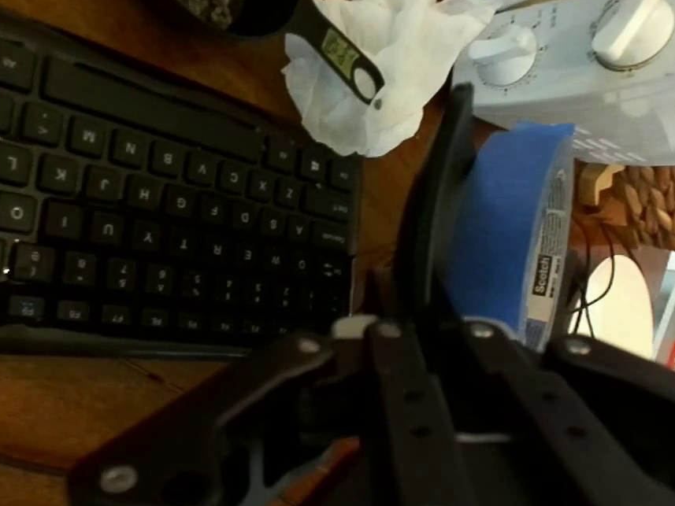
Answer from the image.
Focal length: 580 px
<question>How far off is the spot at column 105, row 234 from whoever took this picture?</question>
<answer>Roughly 9.6 inches from the viewpoint.</answer>
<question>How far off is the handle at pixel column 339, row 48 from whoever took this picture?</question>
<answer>Roughly 12.2 inches from the viewpoint.</answer>
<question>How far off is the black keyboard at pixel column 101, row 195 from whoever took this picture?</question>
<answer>Roughly 9.5 inches from the viewpoint.</answer>
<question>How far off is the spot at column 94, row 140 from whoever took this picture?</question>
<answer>Roughly 9.5 inches from the viewpoint.</answer>
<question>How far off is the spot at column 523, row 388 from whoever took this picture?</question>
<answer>Roughly 4.0 inches from the viewpoint.</answer>
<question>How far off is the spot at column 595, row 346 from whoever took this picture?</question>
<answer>Roughly 4.9 inches from the viewpoint.</answer>
